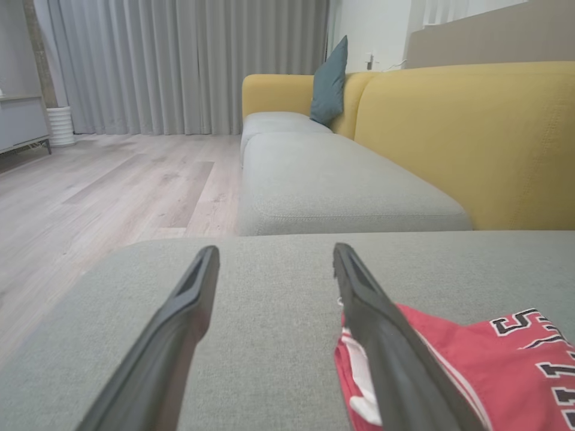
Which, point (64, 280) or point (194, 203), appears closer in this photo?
point (64, 280)

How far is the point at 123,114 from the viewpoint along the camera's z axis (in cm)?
344.8

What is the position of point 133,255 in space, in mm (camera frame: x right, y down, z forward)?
(-233, 61, 429)

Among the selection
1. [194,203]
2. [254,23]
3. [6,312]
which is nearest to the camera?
[6,312]

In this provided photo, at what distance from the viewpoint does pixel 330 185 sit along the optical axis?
2.507 feet

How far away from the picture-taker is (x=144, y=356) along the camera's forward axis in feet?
0.198

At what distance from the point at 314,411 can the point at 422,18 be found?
80.39 inches

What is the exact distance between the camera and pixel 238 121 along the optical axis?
3667 mm

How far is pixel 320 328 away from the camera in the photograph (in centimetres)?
29.0

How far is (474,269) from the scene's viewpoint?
39.3cm

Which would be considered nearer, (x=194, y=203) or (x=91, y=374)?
(x=91, y=374)

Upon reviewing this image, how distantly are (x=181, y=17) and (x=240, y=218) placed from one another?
335.1 cm

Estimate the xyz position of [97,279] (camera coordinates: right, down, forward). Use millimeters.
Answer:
(-258, 86, 379)

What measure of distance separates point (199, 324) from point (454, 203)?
0.825 metres

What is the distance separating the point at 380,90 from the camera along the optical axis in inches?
53.38

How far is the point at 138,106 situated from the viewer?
134.97 inches

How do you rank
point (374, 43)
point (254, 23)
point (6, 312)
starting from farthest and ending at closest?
1. point (254, 23)
2. point (374, 43)
3. point (6, 312)

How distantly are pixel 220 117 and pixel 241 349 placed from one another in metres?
3.690

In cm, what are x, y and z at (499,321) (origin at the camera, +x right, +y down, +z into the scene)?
(19.8, 9.9, 27.2)

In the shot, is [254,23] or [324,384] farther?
[254,23]

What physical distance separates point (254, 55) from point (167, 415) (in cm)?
385.5

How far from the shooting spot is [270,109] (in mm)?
2773

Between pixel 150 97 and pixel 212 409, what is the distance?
12.653 ft
